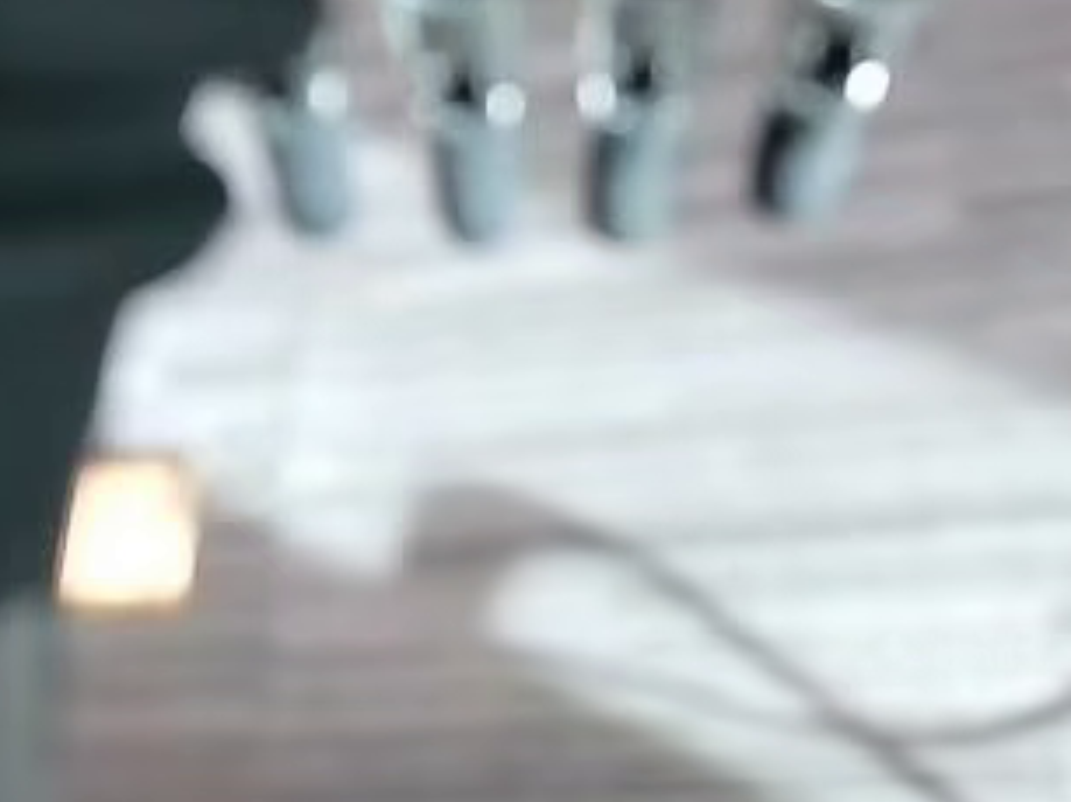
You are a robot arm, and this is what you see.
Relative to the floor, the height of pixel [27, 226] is 17.8 in.
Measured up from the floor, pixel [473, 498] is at 0.0 in.
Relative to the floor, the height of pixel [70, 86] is 17.8 in.
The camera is 19.6 in above the floor.
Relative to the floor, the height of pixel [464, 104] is 14.9 in.
